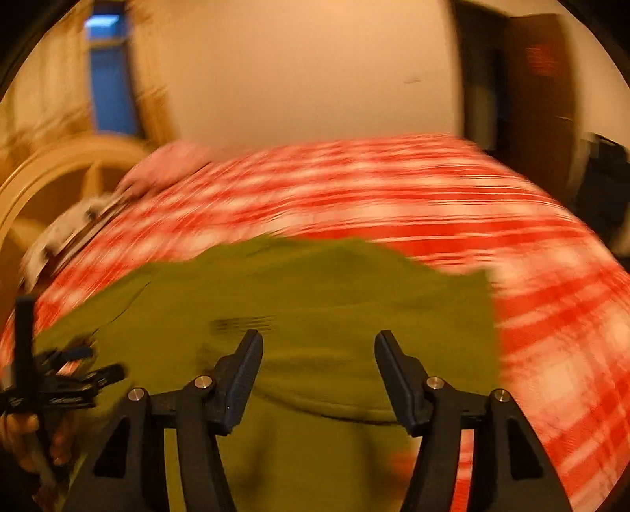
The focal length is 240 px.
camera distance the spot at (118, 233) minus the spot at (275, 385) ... 379 millimeters
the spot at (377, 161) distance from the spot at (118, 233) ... 809 millimeters
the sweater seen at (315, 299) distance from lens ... 229 millimeters
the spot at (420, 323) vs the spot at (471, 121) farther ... the spot at (471, 121)
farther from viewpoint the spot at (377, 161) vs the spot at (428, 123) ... the spot at (428, 123)
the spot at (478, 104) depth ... 2341 millimeters
